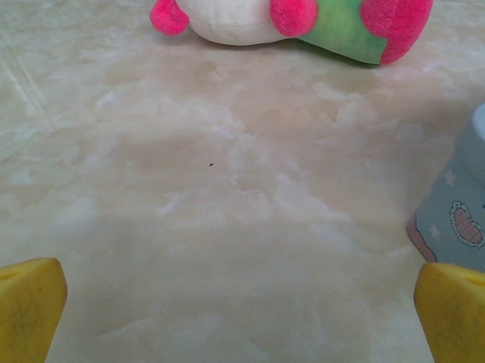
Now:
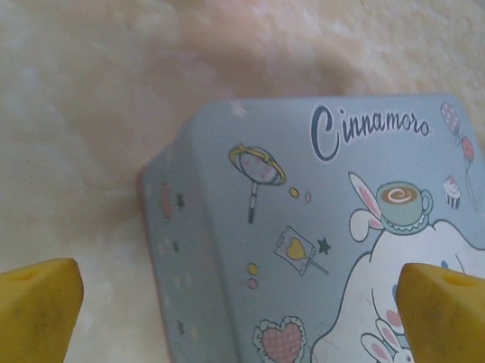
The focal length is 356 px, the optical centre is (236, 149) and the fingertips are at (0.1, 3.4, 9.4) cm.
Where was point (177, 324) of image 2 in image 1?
out of view
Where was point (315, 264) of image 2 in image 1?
out of view
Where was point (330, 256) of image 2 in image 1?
out of view
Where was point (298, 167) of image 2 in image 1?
out of view
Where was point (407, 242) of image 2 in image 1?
out of view
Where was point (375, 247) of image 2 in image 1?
out of view
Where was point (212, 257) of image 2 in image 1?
out of view
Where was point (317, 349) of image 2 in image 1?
out of view
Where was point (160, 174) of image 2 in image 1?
[446, 203]
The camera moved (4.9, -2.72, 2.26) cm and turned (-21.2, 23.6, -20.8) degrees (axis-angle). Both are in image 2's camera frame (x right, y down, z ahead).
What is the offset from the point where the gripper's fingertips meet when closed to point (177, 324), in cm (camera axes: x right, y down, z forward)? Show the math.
Same point in image 1: out of view, so can't triangulate
Depth by eye ≈ 14.8 cm
Right of the camera = (x - centre x) × depth / focal length = (177 - 236) × 14.8 / 356 = -2.5 cm
Down from the camera = (y - centre y) × depth / focal length = (324 - 149) × 14.8 / 356 = 7.3 cm
From the fingertips = (right, down, depth) - fingertips = (-2.5, 7.3, 14.8) - (0.1, 3.4, 9.4) = (-2.6, 3.9, 5.4) cm
If I closed now, would that point be between the fingertips? no
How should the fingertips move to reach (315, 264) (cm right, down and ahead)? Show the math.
Same point in image 1: out of view, so can't triangulate
Depth by eye ≈ 12.2 cm
Right of the camera = (x - centre x) × depth / focal length = (315 - 236) × 12.2 / 356 = 2.7 cm
Down from the camera = (y - centre y) × depth / focal length = (264 - 149) × 12.2 / 356 = 3.9 cm
From the fingertips = (right, down, depth) - fingertips = (2.7, 3.9, 12.2) - (0.1, 3.4, 9.4) = (2.6, 0.5, 2.8) cm
If I closed now, would that point be between the fingertips? no
